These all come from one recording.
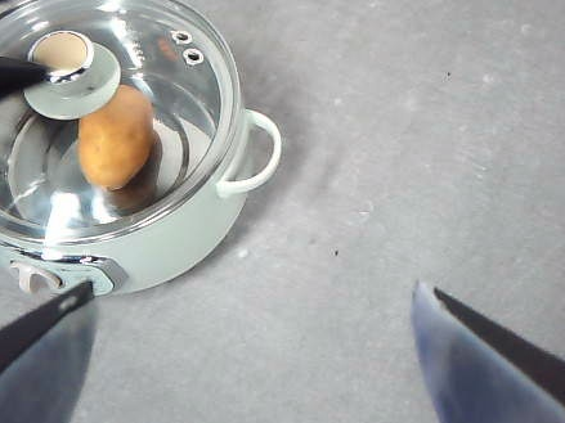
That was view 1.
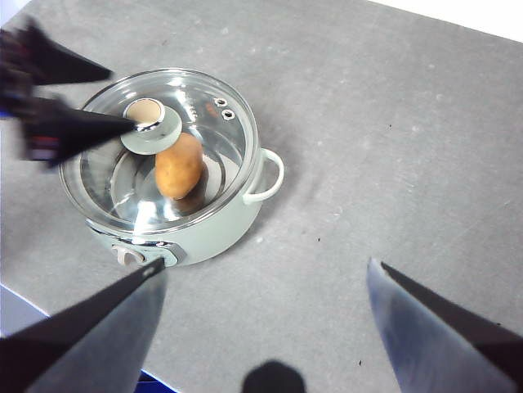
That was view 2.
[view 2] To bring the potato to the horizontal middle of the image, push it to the right.
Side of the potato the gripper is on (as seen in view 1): right
